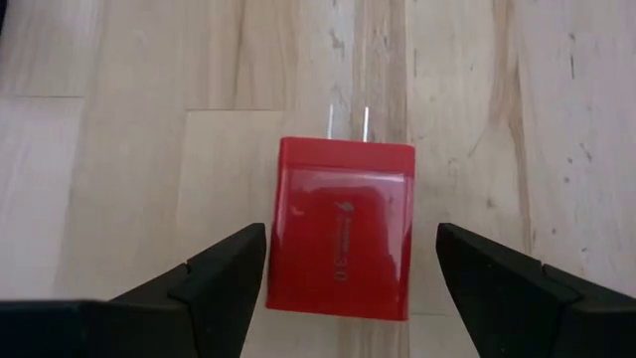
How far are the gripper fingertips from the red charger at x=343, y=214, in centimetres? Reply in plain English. Straight-line range from the fingertips to the red charger at x=343, y=214: 1.5 centimetres.
